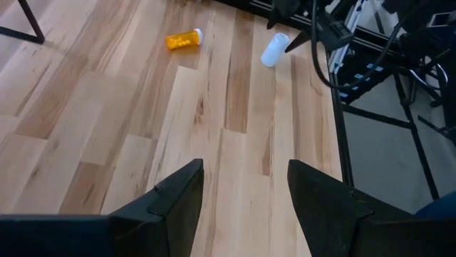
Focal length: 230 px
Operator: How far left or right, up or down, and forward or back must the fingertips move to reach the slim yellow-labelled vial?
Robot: 85 mm left, 69 mm up and 351 mm forward.
